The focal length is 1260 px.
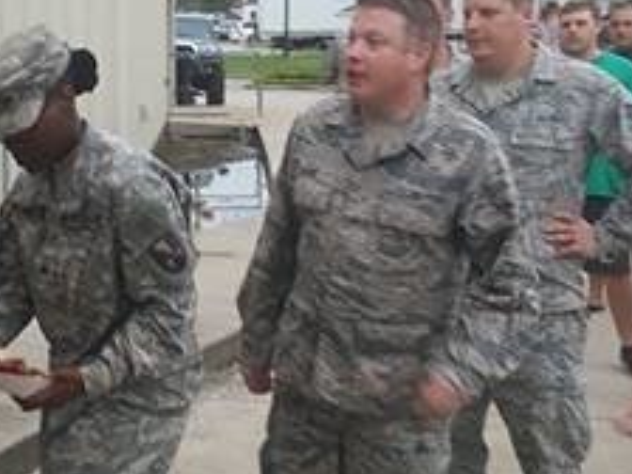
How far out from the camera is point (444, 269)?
3030 mm

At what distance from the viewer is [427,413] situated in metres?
2.93

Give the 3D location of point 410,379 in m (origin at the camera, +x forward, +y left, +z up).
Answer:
(2.99, -0.22, -0.34)

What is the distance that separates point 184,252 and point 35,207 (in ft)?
1.18

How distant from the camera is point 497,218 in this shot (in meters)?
3.00

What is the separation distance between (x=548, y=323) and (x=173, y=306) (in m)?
1.51

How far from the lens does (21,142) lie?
262 cm

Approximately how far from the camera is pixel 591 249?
386cm

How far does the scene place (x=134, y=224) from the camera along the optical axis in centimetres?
266

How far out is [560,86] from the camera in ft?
12.9

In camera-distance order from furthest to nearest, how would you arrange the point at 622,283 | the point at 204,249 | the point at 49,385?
the point at 204,249 → the point at 622,283 → the point at 49,385

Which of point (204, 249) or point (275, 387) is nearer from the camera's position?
point (275, 387)

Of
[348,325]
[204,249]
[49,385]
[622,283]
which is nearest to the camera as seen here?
[49,385]

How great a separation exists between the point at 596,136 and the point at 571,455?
975mm

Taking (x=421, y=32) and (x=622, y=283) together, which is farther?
(x=622, y=283)

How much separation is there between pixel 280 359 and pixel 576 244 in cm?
112

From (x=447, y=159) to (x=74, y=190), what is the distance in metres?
0.89

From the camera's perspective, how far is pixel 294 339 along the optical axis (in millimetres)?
3164

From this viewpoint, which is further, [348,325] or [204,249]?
[204,249]

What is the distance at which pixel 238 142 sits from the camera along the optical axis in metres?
11.0

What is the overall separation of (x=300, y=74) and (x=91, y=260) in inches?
1463

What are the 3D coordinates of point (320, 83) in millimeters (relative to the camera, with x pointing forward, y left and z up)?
(36221, -97, 4420)

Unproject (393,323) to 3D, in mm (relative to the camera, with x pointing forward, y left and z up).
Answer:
(3011, -181, -204)
